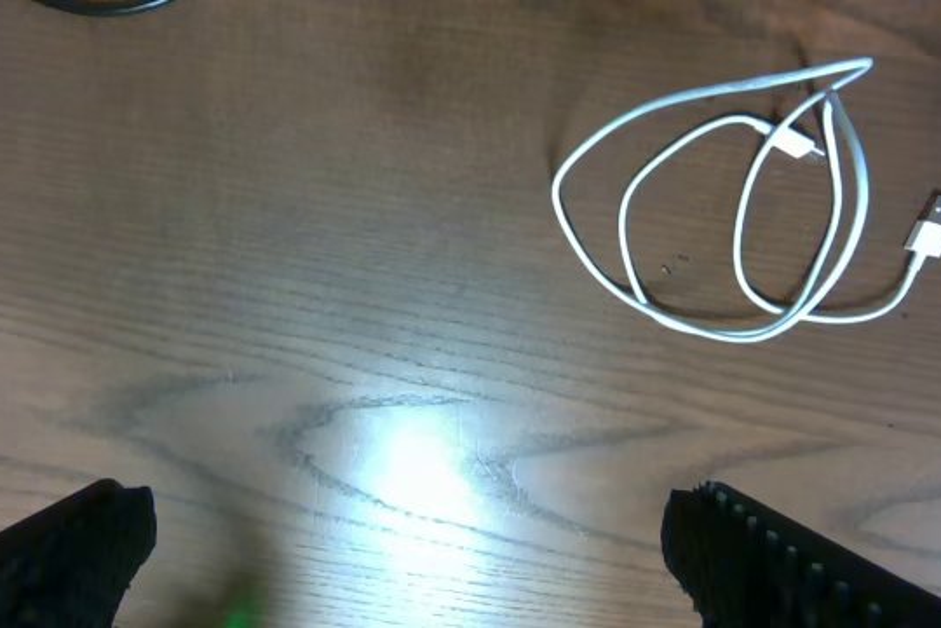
please estimate depth for the plug at pixel 933,229
(in inches) Round it. Say it as you would aloud.
Answer: ten inches
How far do I need to slide sideways to line up with the plug at pixel 933,229? (in inches) Round it. Say it as you would aloud.
Answer: right by nine inches
